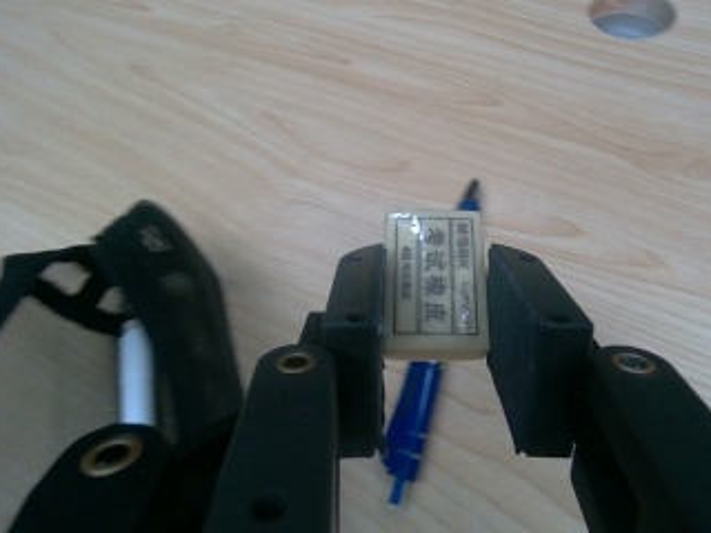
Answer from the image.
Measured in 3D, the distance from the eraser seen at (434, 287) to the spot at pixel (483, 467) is 112 mm.
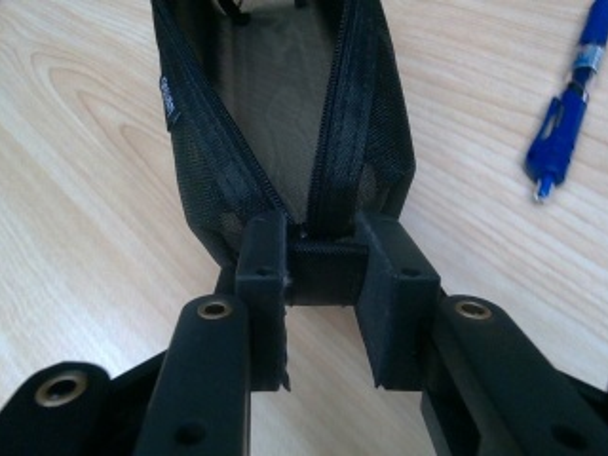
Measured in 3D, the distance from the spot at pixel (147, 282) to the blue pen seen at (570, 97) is 201 mm.
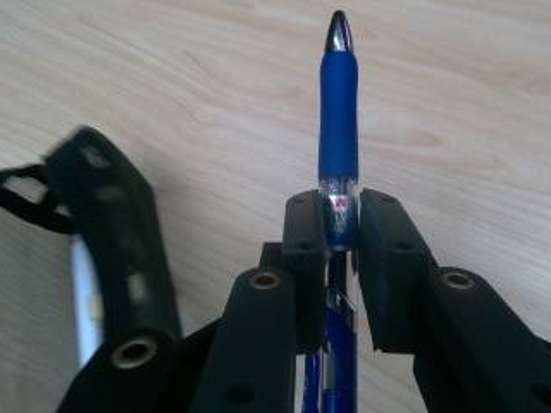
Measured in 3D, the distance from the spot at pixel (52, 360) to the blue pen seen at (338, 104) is 196 mm.
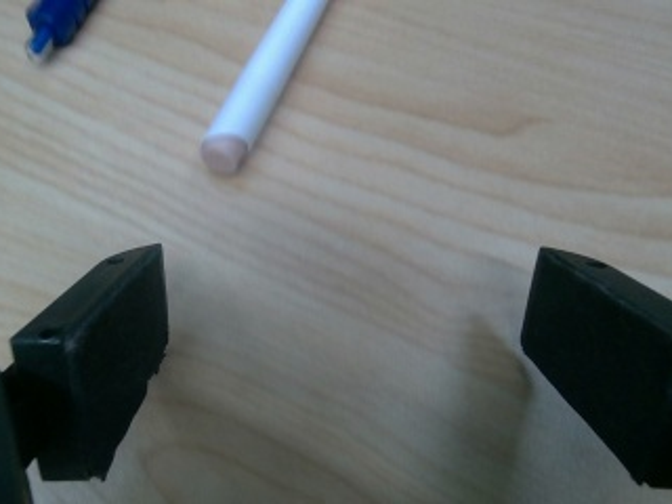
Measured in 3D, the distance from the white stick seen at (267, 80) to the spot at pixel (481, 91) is 69 mm.
